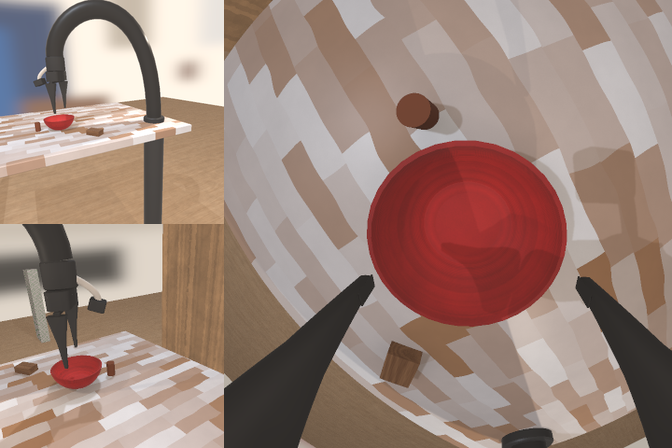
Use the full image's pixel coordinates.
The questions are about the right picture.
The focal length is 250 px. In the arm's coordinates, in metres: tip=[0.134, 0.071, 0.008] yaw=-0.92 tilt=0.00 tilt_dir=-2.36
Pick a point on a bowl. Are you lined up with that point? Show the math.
Bowl: at (466, 233)
Going straight down, the gripper lands at: (475, 232)
Gap right in the picture ≈ -0.006 m
Gap up in the picture ≈ 0.000 m
Picture right, in the arm's axes = (cos(yaw), sin(yaw)) = (cos(-0.92), sin(-0.92)) = (0.606, -0.796)
Picture up, in the arm's axes = (-sin(yaw), cos(yaw)) = (0.796, 0.606)
Move = gap right × picture right + gap up × picture up = -0.006 × (0.606, -0.796) + 0.000 × (0.796, 0.606) = (-0.004, 0.005) m
New position = tip + move = (0.134, 0.071) + (-0.004, 0.005) = (0.130, 0.076) m
Length of the move = √((-0.004)² + 0.005²) = 0.006 m
Lined up (within 0.02 m)? 0.006 < 0.02, so yes
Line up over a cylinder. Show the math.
Cylinder: at (417, 112)
Going straight down, the gripper lands at: (475, 232)
Gap right in the picture ≈ -0.034 m
Gap up in the picture ≈ 0.085 m
Picture right, in the arm's axes = (cos(yaw), sin(yaw)) = (cos(-0.92), sin(-0.92)) = (0.606, -0.796)
Picture up, in the arm's axes = (-sin(yaw), cos(yaw)) = (0.796, 0.606)
Move = gap right × picture right + gap up × picture up = -0.034 × (0.606, -0.796) + 0.085 × (0.796, 0.606) = (0.047, 0.079) m
New position = tip + move = (0.134, 0.071) + (0.047, 0.079) = (0.181, 0.150) m
Length of the move = √(0.047² + 0.079²) = 0.092 m
Lined up before the move (within 0.02 m)? 0.092 ≥ 0.02, so no
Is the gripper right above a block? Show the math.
Block: at (400, 364)
Going straight down, the gripper lands at: (475, 232)
Gap right in the picture ≈ -0.075 m
Gap up in the picture ≈ -0.139 m
Picture right, in the arm's axes = (cos(yaw), sin(yaw)) = (cos(-0.92), sin(-0.92)) = (0.606, -0.796)
Picture up, in the arm's axes = (-sin(yaw), cos(yaw)) = (0.796, 0.606)
Move = gap right × picture right + gap up × picture up = -0.075 × (0.606, -0.796) + (-0.139) × (0.796, 0.606) = (-0.156, -0.025) m
New position = tip + move = (0.134, 0.071) + (-0.156, -0.025) = (-0.022, 0.046) m
Length of the move = √((-0.156)² + (-0.025)²) = 0.158 m
Lined up (within 0.02 m)? 0.158 ≥ 0.02, so no
